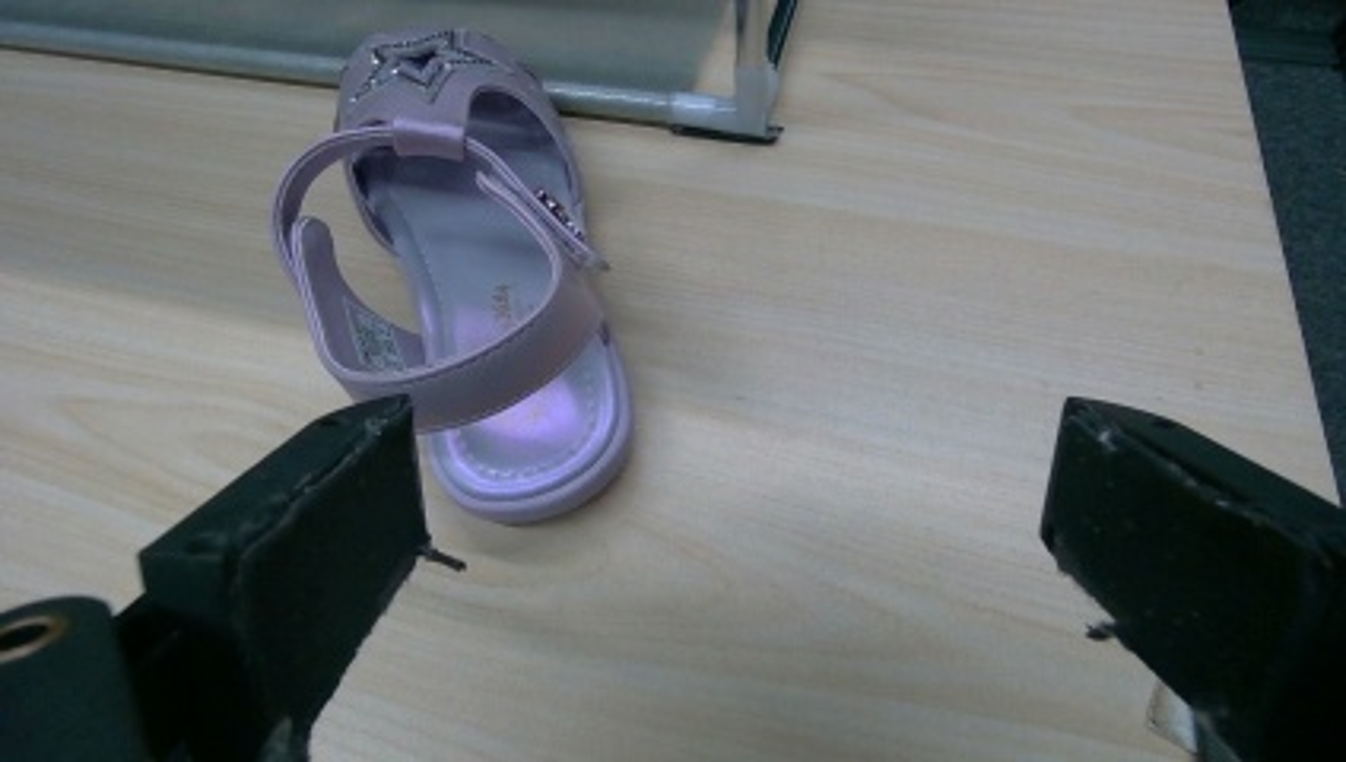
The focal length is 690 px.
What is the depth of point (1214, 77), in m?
0.248
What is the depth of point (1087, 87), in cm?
24.9
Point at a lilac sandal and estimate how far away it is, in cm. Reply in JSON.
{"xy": [452, 147], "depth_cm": 15.9}
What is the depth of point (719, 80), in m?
0.261
